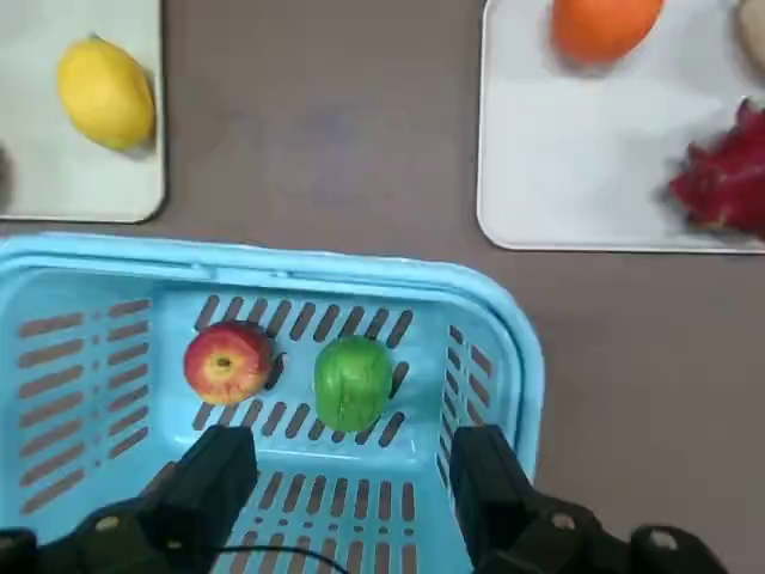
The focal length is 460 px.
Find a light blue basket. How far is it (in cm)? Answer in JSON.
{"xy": [515, 358], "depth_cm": 23.7}
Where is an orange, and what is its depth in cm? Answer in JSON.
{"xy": [605, 25], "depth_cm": 32.0}
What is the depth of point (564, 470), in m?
0.424
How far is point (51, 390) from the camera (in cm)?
30.1
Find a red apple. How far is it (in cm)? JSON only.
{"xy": [227, 360], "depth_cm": 36.6}
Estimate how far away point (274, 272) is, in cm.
23.7
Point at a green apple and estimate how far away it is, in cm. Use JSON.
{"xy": [352, 382], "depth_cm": 34.6}
